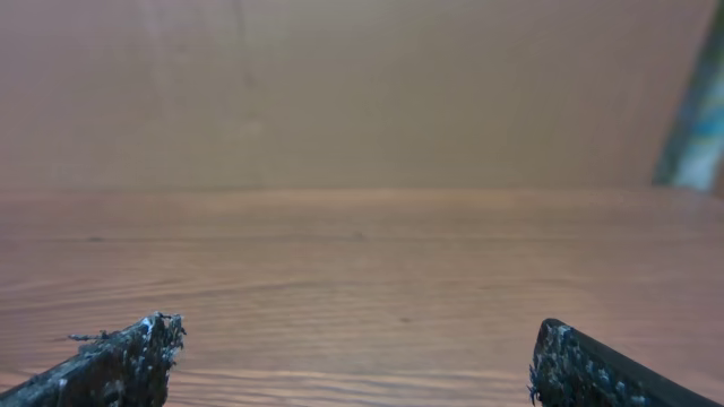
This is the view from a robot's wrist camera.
Q: Camera distance of pixel (x=578, y=205) in centimeters? Roughly is fine. Tell me briefly.
A: Close to 56 centimetres.
Q: What is the depth value of the plain wall at (x=338, y=92) in centimeters? Roughly is fine. Tell me briefly.
A: Looks like 57 centimetres.
Q: Determine whether pixel (x=98, y=50) is located at a distance greater than 30 centimetres from the camera. Yes or no?
A: yes
Q: I'd like the distance from the camera to pixel (x=160, y=69). [centimeters] Roughly is fine. Tell me briefly.
A: 57 centimetres.
Q: I want the one farther from the camera, pixel (x=593, y=391) or pixel (x=175, y=144). Tell me briefly.
A: Pixel (x=175, y=144), I'd say.
Q: In this picture, how far from the camera is pixel (x=269, y=207) in centimeters? Roughly is fine. Tell me briefly.
A: It's 57 centimetres away.
Q: I want to know how far pixel (x=360, y=155) is from the camera. [centimeters] Roughly is fine. Tell me briefly.
A: About 62 centimetres from the camera.
